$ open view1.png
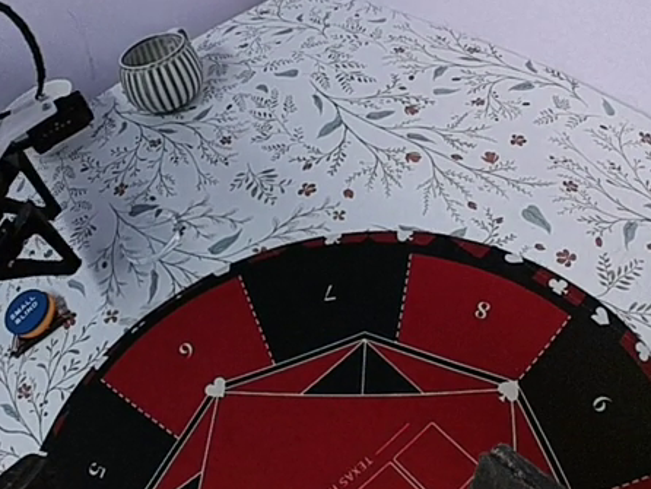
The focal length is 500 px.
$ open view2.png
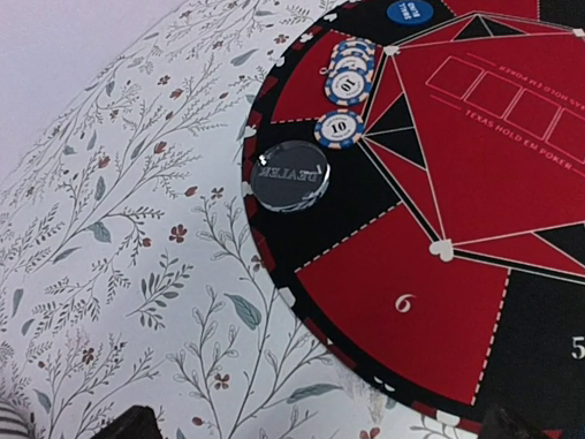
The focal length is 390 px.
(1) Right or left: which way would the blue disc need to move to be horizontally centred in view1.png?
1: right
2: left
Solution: 1
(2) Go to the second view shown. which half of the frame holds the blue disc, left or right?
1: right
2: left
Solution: 1
